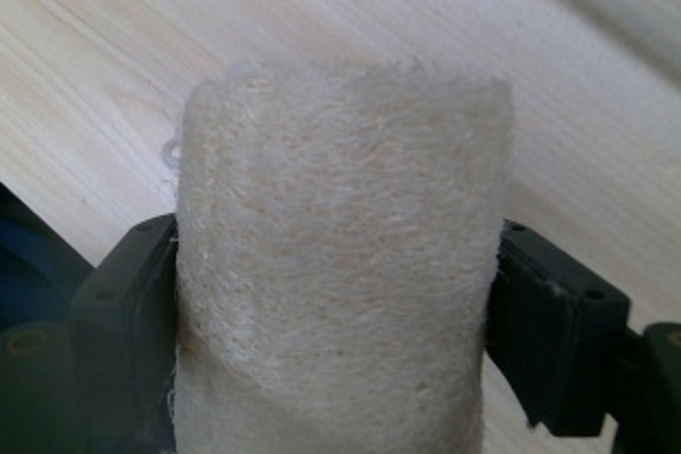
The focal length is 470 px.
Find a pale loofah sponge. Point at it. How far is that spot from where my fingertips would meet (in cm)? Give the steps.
Where the fingertips would meet: pixel (319, 244), depth: about 11.2 cm
Pale loofah sponge: pixel (344, 157), depth: about 6.5 cm
Forward = object depth - fingertip depth = 6.5 - 11.2 = -4.7 cm
Right of the fingertips: about 0.0 cm
Down from the fingertips: about -1.5 cm
Straight-line distance = sqrt(forward^2 + right^2 + down^2) = sqrt((-4.7)^2 + 0.0^2 + (-1.5)^2) = 4.9 cm
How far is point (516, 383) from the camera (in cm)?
8.1
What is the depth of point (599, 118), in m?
0.13
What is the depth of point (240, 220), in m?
0.07
